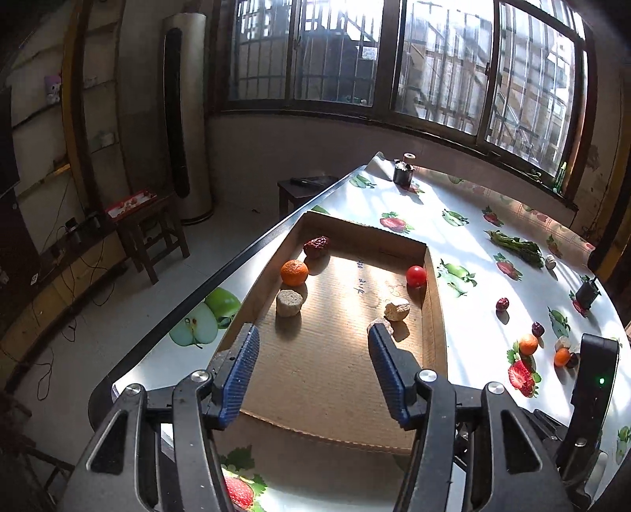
How far does the camera sit from the point at (187,217)? No need to be exact.
175 centimetres.

Work out how far the point at (418,189) is from the point at (173,248). No need to be exact.
148 centimetres.

How much distance separates the camera from the point at (203,316)? No need to be exact.
24 centimetres.

Estimate the camera's range to the point at (418,189). No need to be exact.
65 centimetres.

Work out how much farther the point at (344,201) lies from the camera than the point at (240,421) does. No need to be exact.
33 centimetres.

how far is it the point at (203,316) to the point at (140,136)
No need to be exact.
175 centimetres.

Find the distance between the point at (173,248) and the camera. No need to be exact.
143 centimetres.

distance camera the point at (140,136)
No need to be exact.
120 centimetres.

